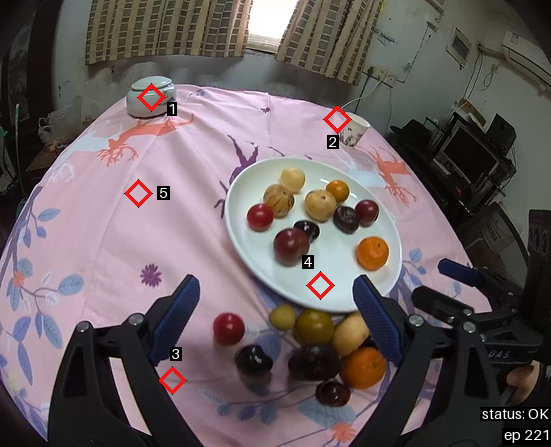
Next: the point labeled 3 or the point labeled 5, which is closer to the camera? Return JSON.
{"estimate": "point labeled 3"}

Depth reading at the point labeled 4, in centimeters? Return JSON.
{"estimate_cm": 23.2}

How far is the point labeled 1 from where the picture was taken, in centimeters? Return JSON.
{"estimate_cm": 37.1}

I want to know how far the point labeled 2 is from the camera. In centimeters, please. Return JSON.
{"estimate_cm": 62.8}

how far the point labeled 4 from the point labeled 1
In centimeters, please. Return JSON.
{"estimate_cm": 51.5}

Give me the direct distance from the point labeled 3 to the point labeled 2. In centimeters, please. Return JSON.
{"estimate_cm": 74.8}

